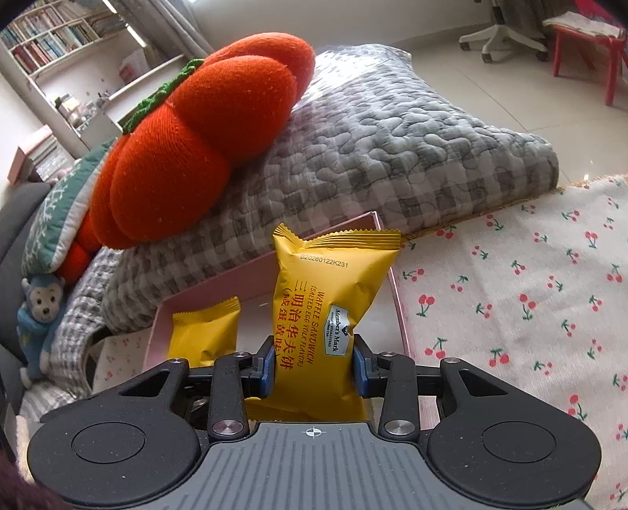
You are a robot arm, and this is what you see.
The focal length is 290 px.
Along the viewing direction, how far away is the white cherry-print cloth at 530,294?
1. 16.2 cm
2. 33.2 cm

1.

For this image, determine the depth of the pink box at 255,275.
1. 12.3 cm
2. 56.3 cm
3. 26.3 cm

3.

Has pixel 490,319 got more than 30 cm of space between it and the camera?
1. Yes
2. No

2.

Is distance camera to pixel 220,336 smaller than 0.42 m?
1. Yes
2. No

1.

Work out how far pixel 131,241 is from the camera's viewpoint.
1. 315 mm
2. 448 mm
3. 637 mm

1.

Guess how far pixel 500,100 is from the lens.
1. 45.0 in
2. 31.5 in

2.

